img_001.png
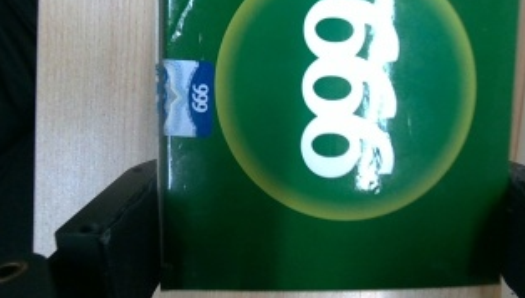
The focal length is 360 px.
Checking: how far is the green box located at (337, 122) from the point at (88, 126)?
11.8 centimeters.
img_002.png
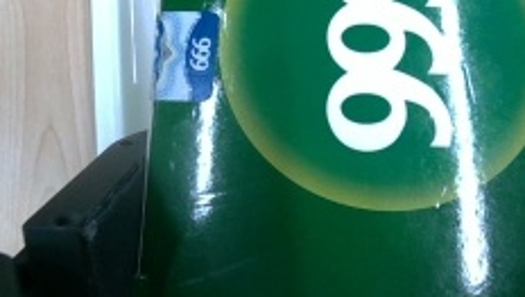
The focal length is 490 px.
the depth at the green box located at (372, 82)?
8.0 centimeters.
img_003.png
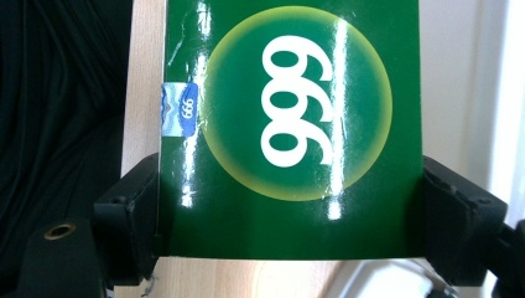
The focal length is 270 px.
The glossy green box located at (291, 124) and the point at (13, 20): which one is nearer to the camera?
The glossy green box located at (291, 124).
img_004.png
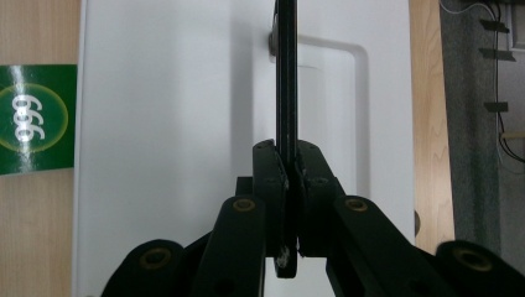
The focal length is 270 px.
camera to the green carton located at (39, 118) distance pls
21.0 centimeters.
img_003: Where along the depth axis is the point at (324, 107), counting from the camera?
8.1 centimeters.
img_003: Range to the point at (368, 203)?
7.9 centimeters.
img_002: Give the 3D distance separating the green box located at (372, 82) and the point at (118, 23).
21.0 centimeters.
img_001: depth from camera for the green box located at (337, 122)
6.7 centimeters.
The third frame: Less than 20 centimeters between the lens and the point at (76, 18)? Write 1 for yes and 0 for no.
0
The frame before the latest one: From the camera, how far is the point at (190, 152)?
8.0 centimeters.
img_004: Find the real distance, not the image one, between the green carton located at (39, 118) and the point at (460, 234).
146.8 centimeters.
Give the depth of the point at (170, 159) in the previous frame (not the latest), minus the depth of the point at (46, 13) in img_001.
-6.8 centimeters.
